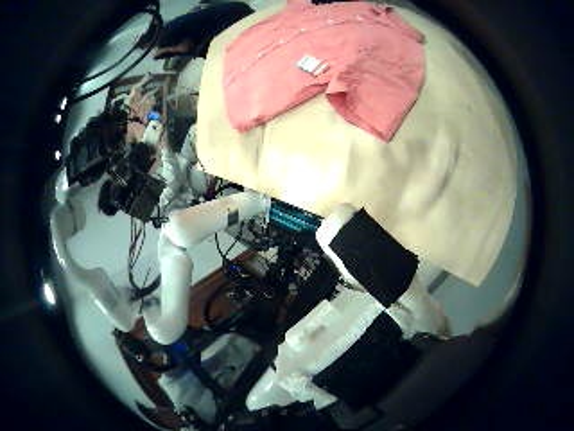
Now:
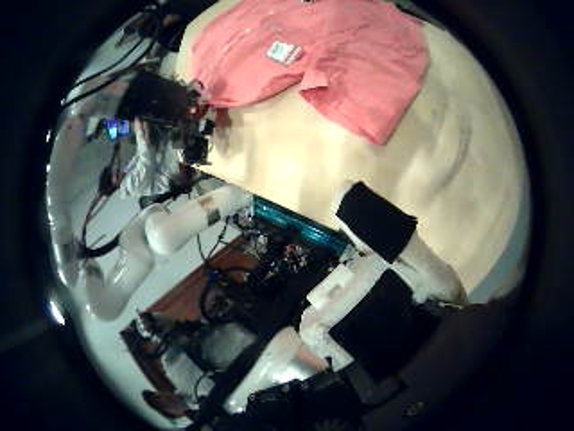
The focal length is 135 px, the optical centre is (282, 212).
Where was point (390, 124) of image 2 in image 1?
[394, 123]
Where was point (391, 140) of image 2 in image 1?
[396, 136]
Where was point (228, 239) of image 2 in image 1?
[235, 254]
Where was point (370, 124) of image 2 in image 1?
[379, 124]
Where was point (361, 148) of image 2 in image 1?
[372, 148]
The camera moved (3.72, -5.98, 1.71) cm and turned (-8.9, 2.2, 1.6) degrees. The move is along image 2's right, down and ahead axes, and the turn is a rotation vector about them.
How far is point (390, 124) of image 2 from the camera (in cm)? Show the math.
Match in image 1: (394, 123)
Lens distortion: too large to triangulate
Estimated depth: about 13.4 cm
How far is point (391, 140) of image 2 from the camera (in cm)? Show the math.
Match in image 1: (396, 136)
Lens distortion: too large to triangulate
Estimated depth: about 15.5 cm
